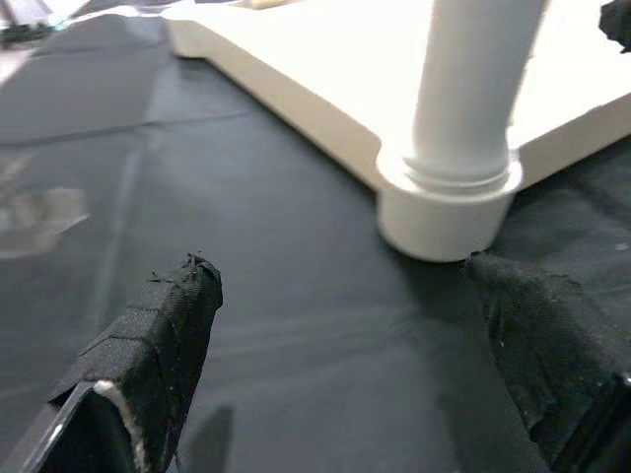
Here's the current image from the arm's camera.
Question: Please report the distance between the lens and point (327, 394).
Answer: approx. 5.1 in

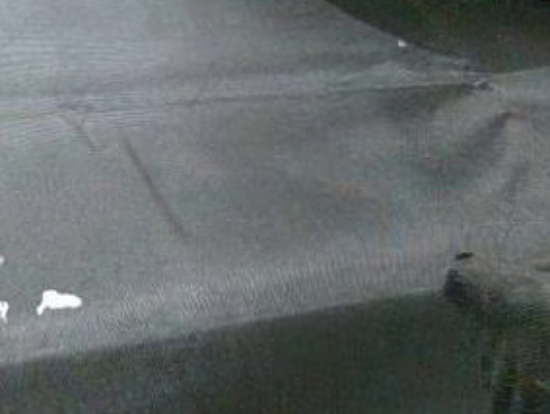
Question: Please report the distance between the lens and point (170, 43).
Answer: approx. 9.0 in

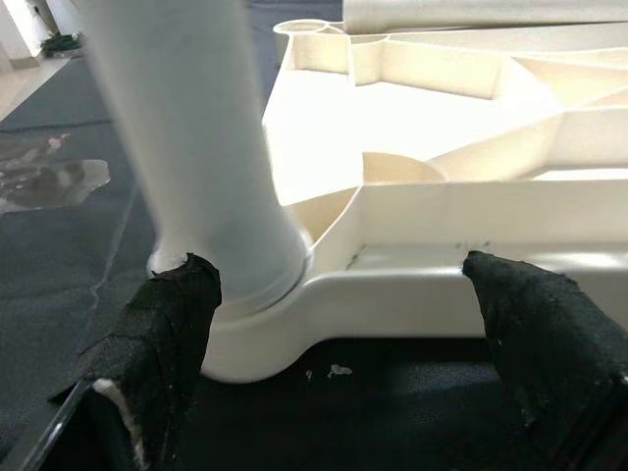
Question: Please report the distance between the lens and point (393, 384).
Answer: approx. 5.6 in

